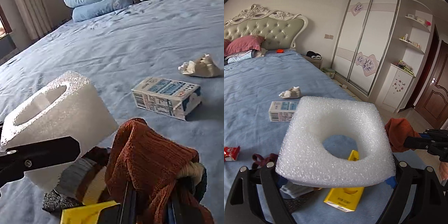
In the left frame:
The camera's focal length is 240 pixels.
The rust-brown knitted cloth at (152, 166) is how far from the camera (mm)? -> Maybe 109 mm.
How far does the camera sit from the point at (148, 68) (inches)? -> 22.8 in.
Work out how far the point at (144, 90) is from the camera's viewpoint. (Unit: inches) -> The point at (144, 90) sits about 15.9 in away.
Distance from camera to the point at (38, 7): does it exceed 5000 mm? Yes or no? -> no
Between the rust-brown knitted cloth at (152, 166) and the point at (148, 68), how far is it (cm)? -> They're about 49.4 cm apart.
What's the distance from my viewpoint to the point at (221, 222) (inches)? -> Its depth is about 7.9 in.
